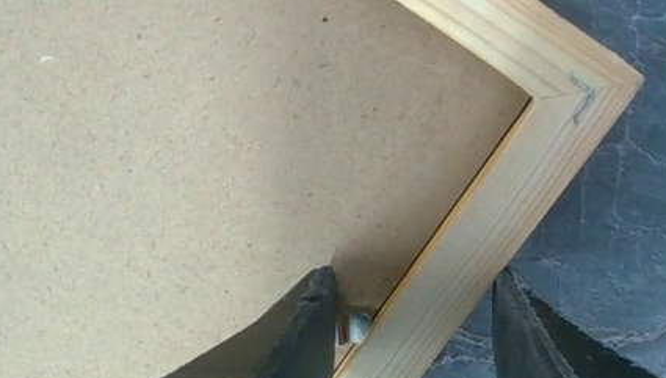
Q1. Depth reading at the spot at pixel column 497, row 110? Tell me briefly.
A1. Close to 14.2 centimetres.

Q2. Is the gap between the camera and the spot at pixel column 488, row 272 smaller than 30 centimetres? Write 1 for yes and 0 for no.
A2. 1

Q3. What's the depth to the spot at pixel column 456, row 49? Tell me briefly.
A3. Close to 14.1 centimetres.

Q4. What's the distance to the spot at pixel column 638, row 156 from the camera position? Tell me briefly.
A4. Close to 14.3 centimetres.

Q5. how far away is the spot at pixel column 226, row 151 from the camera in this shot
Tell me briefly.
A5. Approximately 15.7 centimetres.

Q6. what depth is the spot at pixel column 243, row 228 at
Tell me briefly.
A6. Maybe 16.1 centimetres.

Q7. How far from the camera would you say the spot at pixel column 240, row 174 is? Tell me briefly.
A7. It's 15.8 centimetres away.

